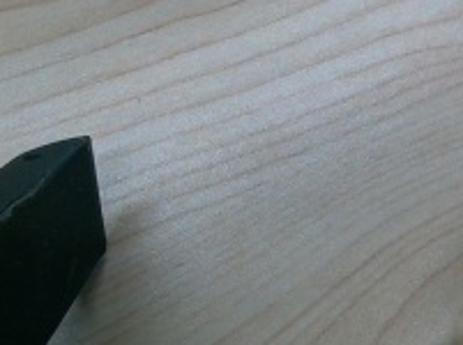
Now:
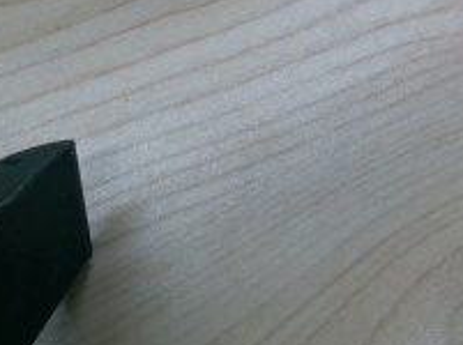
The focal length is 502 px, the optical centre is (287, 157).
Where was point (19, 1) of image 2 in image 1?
[34, 3]
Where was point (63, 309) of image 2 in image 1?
[77, 304]
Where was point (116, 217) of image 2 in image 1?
[127, 216]
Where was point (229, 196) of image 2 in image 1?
[238, 198]
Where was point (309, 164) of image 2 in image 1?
[318, 168]
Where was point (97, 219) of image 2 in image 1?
[110, 218]
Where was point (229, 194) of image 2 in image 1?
[238, 195]
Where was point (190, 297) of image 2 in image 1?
[199, 296]
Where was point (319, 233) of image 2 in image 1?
[326, 235]
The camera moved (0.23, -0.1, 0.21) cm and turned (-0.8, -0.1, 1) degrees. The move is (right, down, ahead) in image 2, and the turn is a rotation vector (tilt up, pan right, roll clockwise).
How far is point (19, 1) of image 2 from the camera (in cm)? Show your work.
Same point in image 1: (34, 3)
Lens distortion: small
Corrected for the turn = (34, 3) rotated by (0.8, 0.1, -1) degrees = (31, 0)
Disparity in x = 31 - 19 = 12 px
Pixels from centre = 31 - 287 = -256 px
Depth = (focal length * move right - pixels from centre * move ahead) / disparity = (502 * 0.23 - (-256) * 0.21) / 12 = (115.46 - (-53.76)) / 12 = 169.22 / 12 = 14.1 cm
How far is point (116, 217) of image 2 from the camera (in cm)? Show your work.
Same point in image 1: (127, 216)
Lens distortion: small
Corrected for the turn = (127, 216) rotated by (0.8, 0.1, -1) degrees = (129, 212)
Disparity in x = 129 - 116 = 13 px
Pixels from centre = 129 - 287 = -158 px
Depth = (focal length * move right - pixels from centre * move ahead) / disparity = (502 * 0.23 - (-158) * 0.21) / 13 = (115.46 - (-33.18)) / 13 = 148.64 / 13 = 11.4 cm
